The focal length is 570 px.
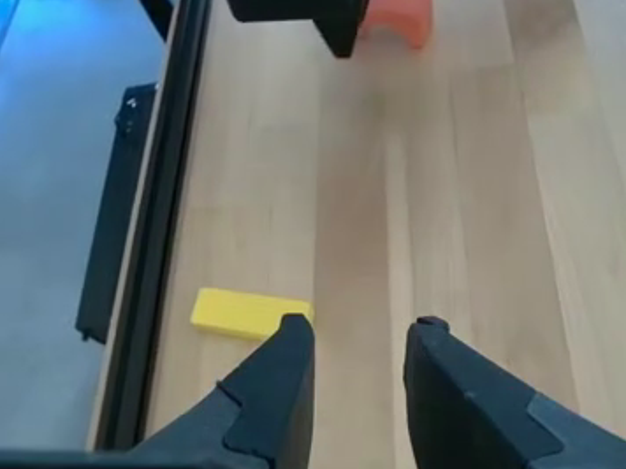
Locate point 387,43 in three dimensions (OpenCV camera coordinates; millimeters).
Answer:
(58, -148, 444)

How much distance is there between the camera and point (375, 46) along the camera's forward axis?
1.458 ft

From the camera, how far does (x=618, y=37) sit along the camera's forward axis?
39.7 cm

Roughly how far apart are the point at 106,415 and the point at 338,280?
0.158 m

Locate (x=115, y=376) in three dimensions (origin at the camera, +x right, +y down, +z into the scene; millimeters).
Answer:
(-118, 85, 337)

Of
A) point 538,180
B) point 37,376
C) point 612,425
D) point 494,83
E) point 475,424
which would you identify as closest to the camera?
point 475,424

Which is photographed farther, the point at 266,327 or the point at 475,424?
the point at 266,327

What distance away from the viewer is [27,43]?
196.1 cm

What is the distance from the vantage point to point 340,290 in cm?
35.0

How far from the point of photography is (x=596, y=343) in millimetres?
302

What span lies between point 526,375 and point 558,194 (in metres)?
0.116

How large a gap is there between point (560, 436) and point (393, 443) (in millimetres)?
255

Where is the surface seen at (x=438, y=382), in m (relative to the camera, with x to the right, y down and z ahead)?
(0.018, 0.021, 0.081)

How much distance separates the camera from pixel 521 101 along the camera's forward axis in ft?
1.276

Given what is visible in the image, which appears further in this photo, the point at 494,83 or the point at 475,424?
the point at 494,83

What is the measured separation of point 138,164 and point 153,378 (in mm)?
651

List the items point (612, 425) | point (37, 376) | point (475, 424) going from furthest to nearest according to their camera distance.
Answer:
point (37, 376)
point (612, 425)
point (475, 424)

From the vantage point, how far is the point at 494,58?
1.353 ft

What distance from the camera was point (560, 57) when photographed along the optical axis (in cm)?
40.0

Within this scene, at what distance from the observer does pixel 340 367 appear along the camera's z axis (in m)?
0.326

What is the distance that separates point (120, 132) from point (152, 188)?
0.621m

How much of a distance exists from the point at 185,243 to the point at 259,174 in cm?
7.1

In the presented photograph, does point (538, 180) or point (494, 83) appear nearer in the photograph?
point (538, 180)
